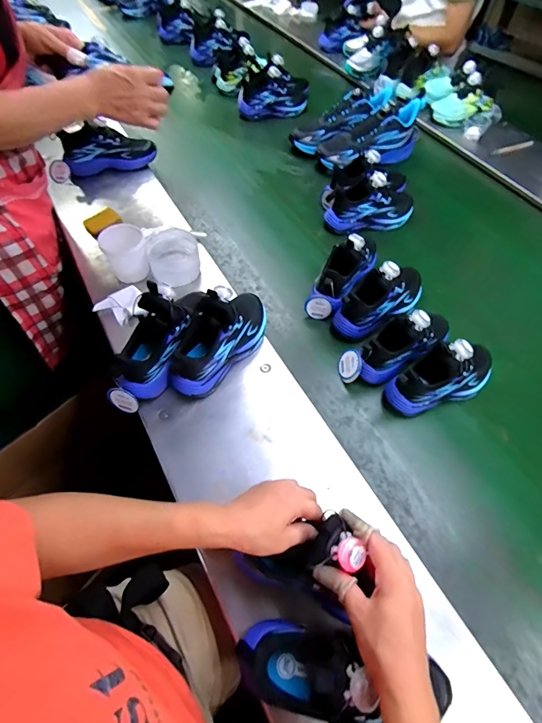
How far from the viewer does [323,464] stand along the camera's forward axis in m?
0.54

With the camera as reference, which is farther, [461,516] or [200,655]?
[461,516]

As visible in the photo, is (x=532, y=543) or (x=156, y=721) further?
(x=532, y=543)

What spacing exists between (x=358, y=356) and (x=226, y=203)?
507 millimetres

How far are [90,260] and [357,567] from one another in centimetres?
69.4

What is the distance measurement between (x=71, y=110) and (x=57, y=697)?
729 millimetres

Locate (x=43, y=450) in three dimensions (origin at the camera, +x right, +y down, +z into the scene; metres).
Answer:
(-0.483, 0.190, 0.794)

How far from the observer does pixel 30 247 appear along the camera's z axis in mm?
704

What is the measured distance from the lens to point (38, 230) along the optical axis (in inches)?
28.11

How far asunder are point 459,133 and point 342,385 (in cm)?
92.1

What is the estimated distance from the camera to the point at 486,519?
51.9cm

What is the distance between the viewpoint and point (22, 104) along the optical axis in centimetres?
52.9

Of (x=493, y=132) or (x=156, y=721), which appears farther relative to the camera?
(x=493, y=132)

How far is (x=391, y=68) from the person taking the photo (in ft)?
3.73

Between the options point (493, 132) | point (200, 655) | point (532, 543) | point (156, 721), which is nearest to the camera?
point (156, 721)

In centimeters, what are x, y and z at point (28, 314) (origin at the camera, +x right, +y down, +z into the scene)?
(-49.3, -9.4, 75.9)

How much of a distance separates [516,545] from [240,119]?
1.21m

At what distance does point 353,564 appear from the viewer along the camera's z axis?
359mm

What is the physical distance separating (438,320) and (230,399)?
1.283 feet

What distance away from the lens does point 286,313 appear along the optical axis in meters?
0.71

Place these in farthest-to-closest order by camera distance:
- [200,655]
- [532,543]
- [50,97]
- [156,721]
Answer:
[50,97] > [532,543] > [200,655] > [156,721]

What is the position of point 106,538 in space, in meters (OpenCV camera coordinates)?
(-0.145, 0.156, 0.329)

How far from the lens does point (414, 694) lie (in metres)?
0.28
